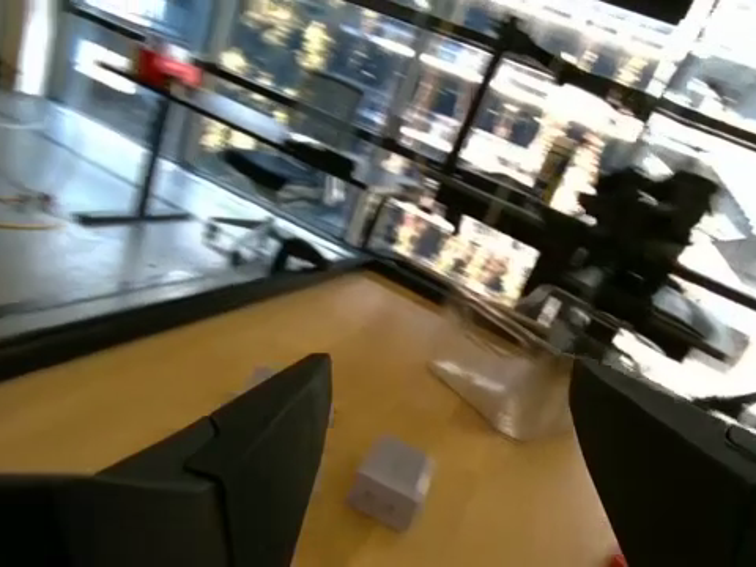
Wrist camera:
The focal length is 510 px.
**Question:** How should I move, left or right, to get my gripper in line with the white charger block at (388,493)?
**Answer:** left

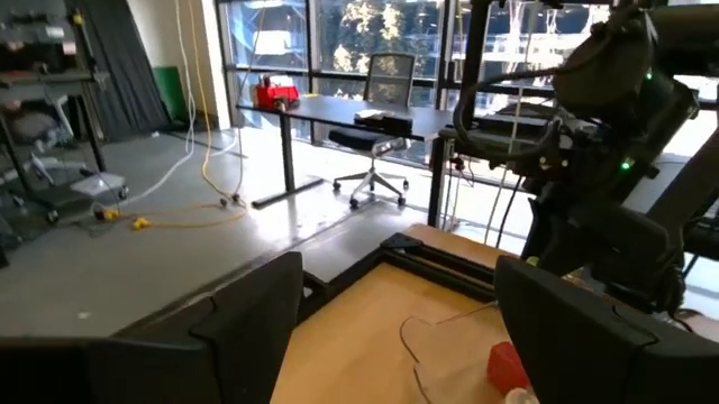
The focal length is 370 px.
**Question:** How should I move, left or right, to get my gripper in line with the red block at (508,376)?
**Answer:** right

